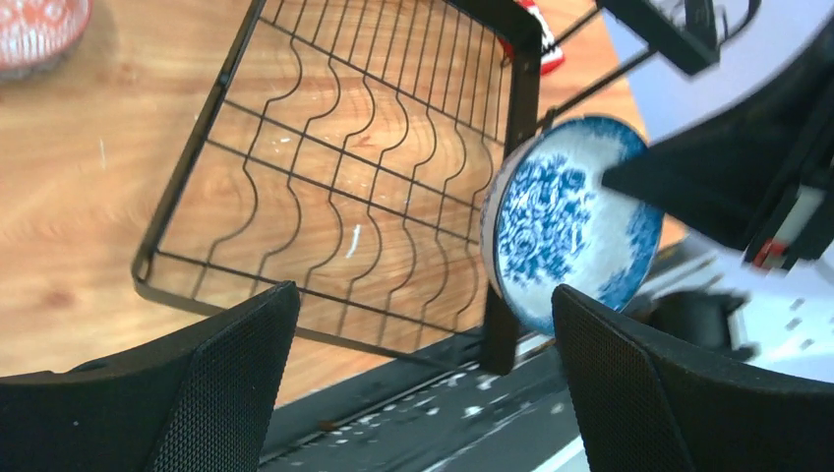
**Question:** I want to know how far the blue-and-white floral ceramic bowl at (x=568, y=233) is from the camera. In cm, please.
**Answer:** 26.7 centimeters

**Question:** The blue-and-white floral ceramic bowl right of the gripper?
**Answer:** yes

